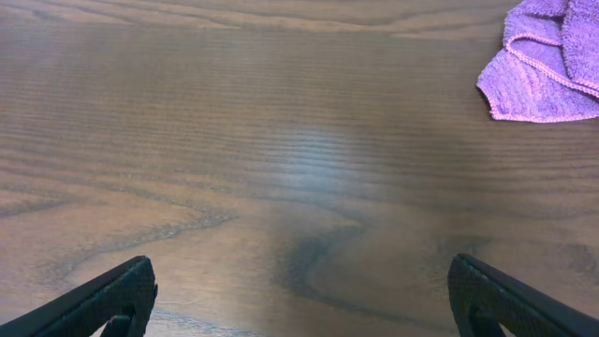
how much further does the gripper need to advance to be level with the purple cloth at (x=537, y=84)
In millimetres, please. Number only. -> 171
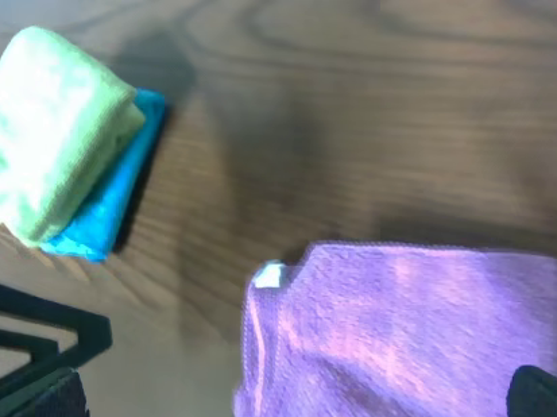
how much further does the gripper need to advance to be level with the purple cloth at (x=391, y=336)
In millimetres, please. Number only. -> 91
